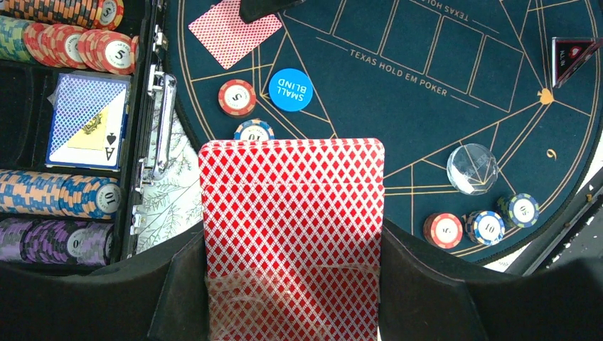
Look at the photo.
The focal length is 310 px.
What's the range from the camera to the spot at pixel column 99, row 80 (centimetres)? Roughly is fine.
30
What's the range from the camera to the spot at pixel column 386, row 111 (centimetres)? Roughly is fine.
37
What's the range from the camera to the spot at pixel column 165, row 302 (centimetres)? Roughly is fine.
7
What's the range from the camera to the spot at pixel column 61, row 128 (centimetres)? Roughly is fine.
29
What's the range from the camera to the spot at pixel column 108, row 155 (centimetres)? Roughly is fine.
30
What's the range from the camera to the spot at pixel column 264, row 131 (centimetres)? Roughly is fine.
31
Under 60 centimeters from the camera, the spot at pixel column 439, row 176? True or false?
true
what's the real distance the spot at pixel column 99, row 80 to the spot at pixel column 264, row 131
I need it in centimetres. Roughly is fine.
17
